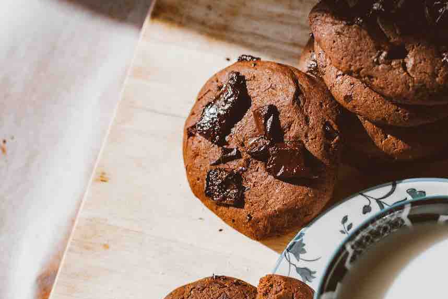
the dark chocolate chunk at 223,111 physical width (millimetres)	16
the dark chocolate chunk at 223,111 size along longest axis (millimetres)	32
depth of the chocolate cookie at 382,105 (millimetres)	393
